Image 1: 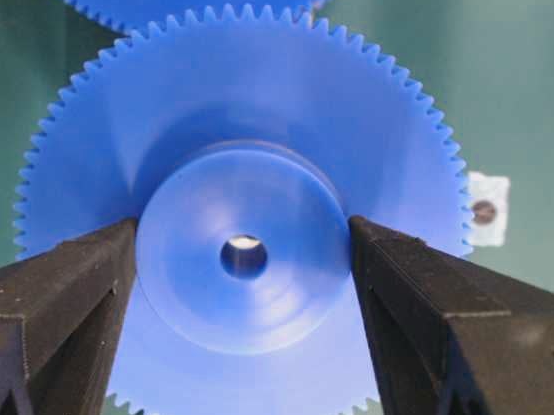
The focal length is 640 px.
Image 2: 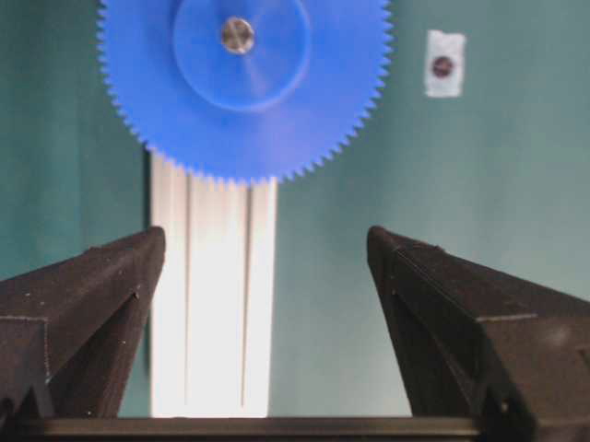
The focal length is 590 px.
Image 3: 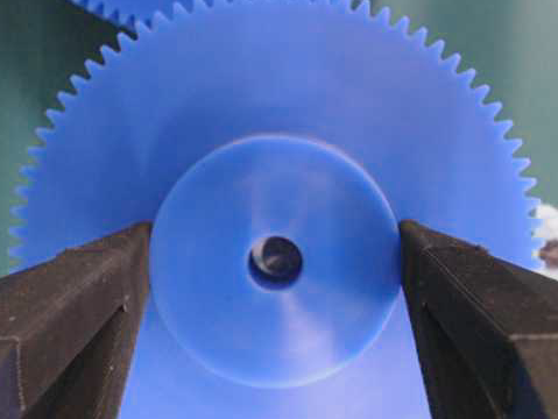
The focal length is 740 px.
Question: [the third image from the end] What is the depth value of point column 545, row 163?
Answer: 27.3 cm

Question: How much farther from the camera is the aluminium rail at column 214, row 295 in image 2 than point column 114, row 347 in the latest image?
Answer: 16.2 cm

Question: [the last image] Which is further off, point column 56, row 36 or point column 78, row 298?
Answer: Point column 56, row 36

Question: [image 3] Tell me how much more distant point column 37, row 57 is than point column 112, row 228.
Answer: 7.7 cm

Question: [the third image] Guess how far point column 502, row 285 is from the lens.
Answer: 11.7 cm

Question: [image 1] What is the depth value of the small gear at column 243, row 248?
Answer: 16.6 cm

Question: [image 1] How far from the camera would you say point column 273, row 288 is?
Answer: 16.0 cm

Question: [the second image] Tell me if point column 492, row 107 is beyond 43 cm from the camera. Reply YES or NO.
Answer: NO

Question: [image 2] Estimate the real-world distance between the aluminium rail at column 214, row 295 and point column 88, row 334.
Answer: 19.4 cm

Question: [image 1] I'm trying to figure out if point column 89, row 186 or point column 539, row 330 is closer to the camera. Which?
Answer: Point column 539, row 330

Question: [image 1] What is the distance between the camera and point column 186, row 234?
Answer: 15.5 cm

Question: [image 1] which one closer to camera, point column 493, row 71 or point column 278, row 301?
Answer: Point column 278, row 301

